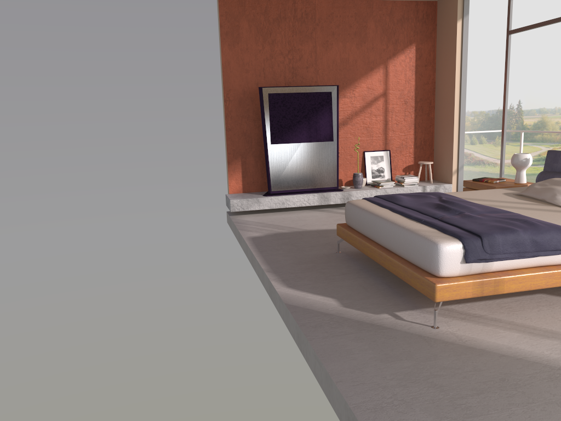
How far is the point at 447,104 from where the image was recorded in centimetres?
768

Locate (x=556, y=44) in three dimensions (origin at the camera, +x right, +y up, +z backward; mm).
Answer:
(11919, 7147, -20951)

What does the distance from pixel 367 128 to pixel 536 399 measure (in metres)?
5.92

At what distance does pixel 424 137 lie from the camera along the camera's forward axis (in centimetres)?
811

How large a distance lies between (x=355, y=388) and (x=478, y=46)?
23.2 meters

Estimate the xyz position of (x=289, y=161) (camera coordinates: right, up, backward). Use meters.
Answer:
(0.13, 0.72, -7.20)

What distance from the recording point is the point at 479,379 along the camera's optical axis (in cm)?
261

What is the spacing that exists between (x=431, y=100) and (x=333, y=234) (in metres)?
3.54

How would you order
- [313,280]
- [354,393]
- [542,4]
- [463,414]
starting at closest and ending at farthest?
[463,414]
[354,393]
[313,280]
[542,4]

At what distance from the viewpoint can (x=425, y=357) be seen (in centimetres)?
286

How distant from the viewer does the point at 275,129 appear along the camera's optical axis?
7104 millimetres

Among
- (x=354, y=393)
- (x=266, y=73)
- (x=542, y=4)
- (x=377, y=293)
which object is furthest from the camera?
(x=542, y=4)

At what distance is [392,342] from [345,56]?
5571mm

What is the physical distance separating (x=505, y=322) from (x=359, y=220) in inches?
63.1

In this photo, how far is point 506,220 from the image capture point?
11.7 feet

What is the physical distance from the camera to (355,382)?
8.57 ft

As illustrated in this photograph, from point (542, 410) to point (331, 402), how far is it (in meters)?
1.05

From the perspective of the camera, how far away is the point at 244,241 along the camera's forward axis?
19.1 ft

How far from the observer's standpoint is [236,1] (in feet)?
23.2

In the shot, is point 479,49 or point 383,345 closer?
point 383,345

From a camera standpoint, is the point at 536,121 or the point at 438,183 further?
the point at 536,121

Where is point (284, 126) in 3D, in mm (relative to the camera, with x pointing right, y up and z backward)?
(60, 1234, -7128)

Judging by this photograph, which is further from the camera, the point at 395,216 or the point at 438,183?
the point at 438,183
